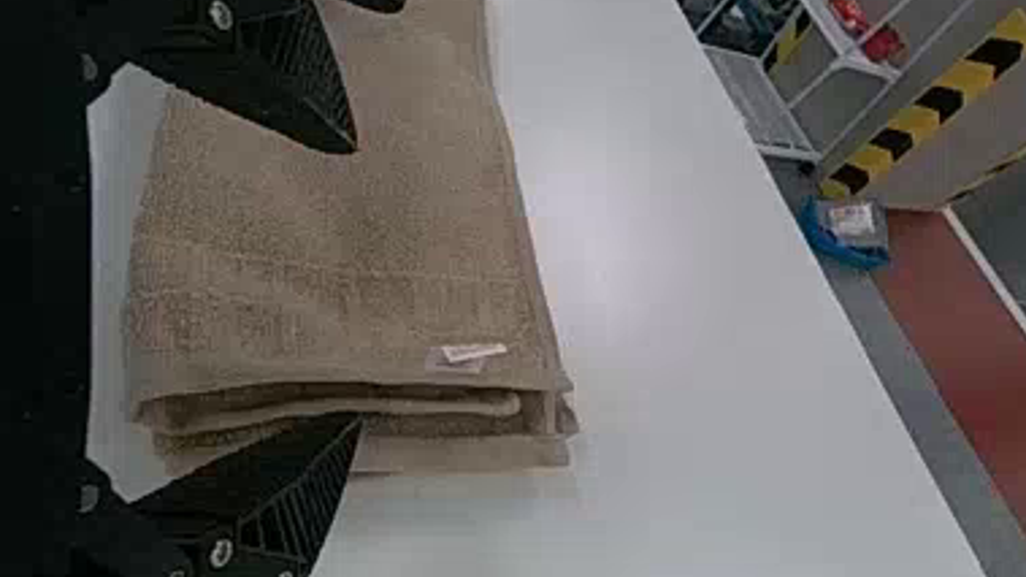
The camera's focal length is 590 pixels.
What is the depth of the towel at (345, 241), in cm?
26.1
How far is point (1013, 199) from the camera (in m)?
3.291
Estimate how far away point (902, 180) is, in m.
2.260
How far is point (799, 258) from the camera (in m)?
0.461
